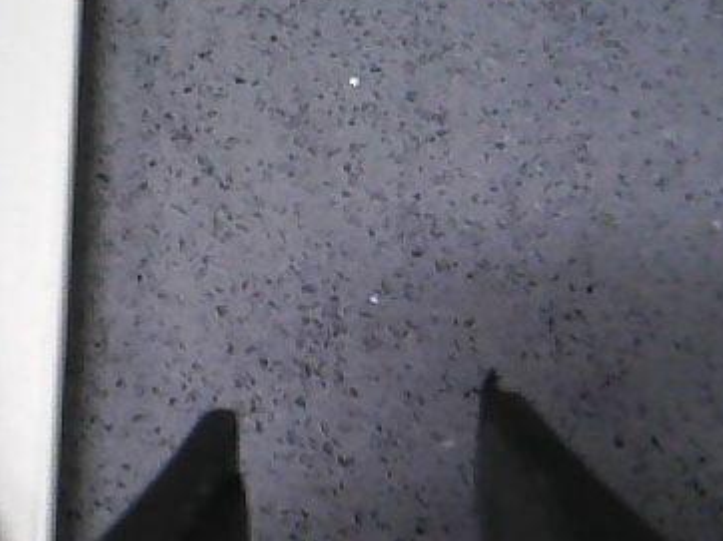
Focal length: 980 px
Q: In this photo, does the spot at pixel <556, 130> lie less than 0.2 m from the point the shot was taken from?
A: no
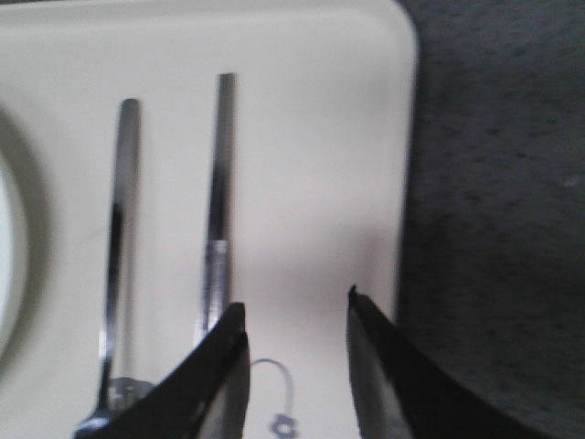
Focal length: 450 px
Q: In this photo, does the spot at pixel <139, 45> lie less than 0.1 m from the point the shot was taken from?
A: no
